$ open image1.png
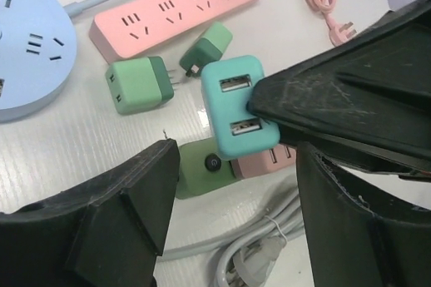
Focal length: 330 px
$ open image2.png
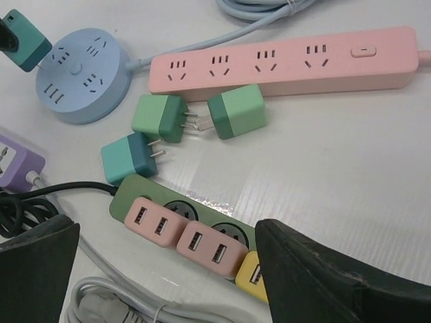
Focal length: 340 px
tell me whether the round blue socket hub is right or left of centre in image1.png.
left
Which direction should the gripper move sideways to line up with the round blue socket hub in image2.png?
left
